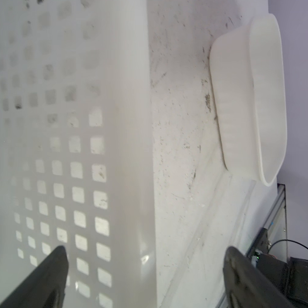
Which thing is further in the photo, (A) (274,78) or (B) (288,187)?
(B) (288,187)

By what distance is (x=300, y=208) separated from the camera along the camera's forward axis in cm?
69.1

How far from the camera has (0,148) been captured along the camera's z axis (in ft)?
0.442

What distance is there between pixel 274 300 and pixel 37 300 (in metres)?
0.077

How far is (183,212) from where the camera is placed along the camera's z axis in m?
0.287

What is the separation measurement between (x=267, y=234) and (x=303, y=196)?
210mm

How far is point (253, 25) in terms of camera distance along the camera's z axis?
257 millimetres

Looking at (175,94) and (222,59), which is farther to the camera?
(222,59)

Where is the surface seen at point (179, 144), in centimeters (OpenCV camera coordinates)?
(3.4, -1.3, 27.2)

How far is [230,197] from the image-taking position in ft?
1.292

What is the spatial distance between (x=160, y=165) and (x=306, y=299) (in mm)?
366

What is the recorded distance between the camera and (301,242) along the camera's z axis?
72.8 centimetres

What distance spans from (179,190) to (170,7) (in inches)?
8.46

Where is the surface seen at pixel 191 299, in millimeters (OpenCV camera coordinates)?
(54, 198, 314)

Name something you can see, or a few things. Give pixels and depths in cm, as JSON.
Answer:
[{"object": "white tray", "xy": [240, 89], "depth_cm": 28.2}]

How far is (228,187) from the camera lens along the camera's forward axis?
383mm

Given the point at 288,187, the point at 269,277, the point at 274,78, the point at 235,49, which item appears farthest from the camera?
the point at 288,187

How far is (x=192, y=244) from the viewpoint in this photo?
1.003ft
